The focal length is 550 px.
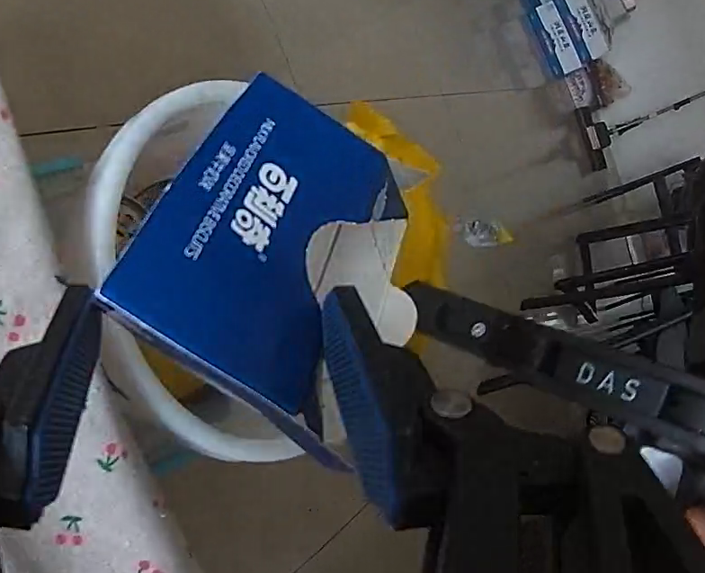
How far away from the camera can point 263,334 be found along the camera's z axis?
12.0cm

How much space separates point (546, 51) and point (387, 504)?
299.1 centimetres

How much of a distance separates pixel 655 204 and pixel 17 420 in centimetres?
314.5

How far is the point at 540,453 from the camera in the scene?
0.082 m

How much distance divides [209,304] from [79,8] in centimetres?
57.2

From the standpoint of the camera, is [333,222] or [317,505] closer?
[333,222]

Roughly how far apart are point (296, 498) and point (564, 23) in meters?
2.692

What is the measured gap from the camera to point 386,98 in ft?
3.402

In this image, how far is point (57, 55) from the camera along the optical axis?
48.1 cm

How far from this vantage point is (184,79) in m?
0.626

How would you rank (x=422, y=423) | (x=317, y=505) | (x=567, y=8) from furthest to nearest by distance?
(x=567, y=8)
(x=317, y=505)
(x=422, y=423)

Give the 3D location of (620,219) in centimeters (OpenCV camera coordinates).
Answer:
(148.2, -27.7, 277.1)

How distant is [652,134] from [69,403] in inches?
131.70

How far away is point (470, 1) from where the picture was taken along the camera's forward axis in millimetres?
1760

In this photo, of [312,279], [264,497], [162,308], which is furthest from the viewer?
[264,497]

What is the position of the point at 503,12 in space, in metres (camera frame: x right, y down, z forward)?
(0.718, -1.130, 2.152)

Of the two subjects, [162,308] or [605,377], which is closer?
[162,308]

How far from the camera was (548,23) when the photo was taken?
8.397ft

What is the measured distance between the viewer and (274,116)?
5.41 inches

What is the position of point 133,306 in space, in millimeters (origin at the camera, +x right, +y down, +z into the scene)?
(-43, 5, 105)

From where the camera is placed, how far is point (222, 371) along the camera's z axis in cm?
11.2

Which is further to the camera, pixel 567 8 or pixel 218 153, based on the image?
pixel 567 8

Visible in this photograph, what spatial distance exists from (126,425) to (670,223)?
2.388 metres
